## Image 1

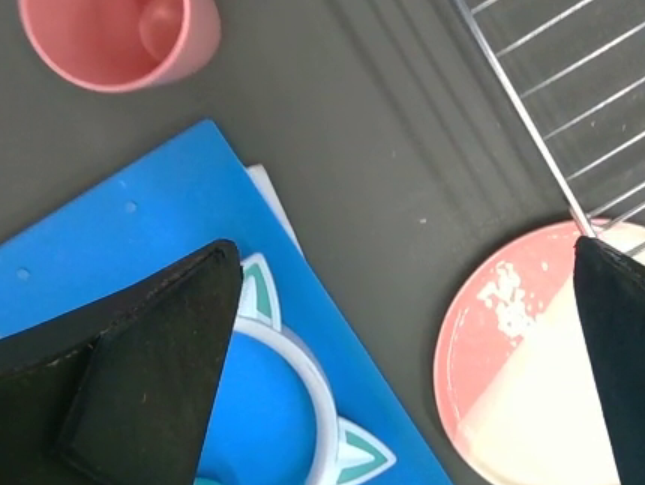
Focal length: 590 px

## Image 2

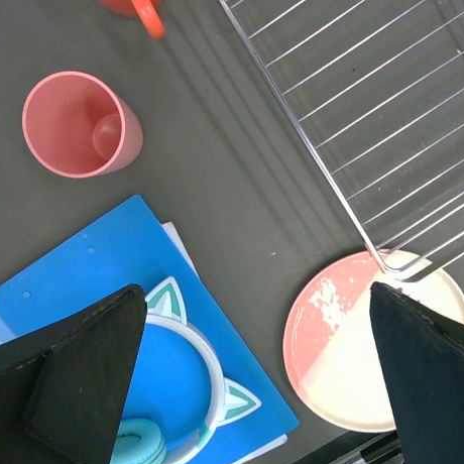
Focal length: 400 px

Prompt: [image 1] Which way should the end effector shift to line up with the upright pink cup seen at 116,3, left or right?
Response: Left, no doubt.

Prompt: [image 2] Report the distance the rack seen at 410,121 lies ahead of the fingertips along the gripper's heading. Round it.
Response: Close to 28 centimetres.

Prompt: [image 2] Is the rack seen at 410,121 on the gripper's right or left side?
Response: Going by the photo, right.

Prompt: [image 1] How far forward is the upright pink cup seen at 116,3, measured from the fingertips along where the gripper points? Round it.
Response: 21 centimetres.

